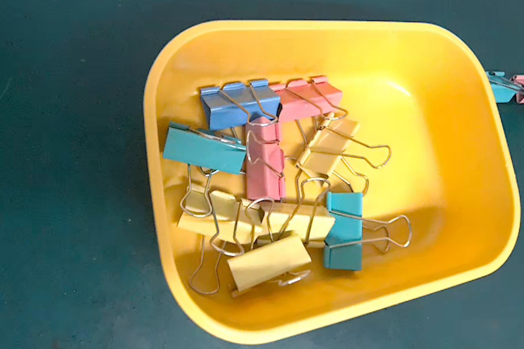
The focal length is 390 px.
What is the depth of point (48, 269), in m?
0.22
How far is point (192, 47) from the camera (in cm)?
22.0
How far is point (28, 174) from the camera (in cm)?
22.9
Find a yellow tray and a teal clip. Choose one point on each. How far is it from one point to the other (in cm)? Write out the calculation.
Yellow tray: pixel (409, 76), depth ≈ 31.7 cm
Teal clip: pixel (195, 146), depth ≈ 24.1 cm
Gap across the image ≈ 16.8 cm
Depth gap = 31.7 - 24.1 = 7.6 cm
Straight-line distance = √(gap across the image² + depth gap²) = √(16.8² + 7.6²) = 18.4 cm
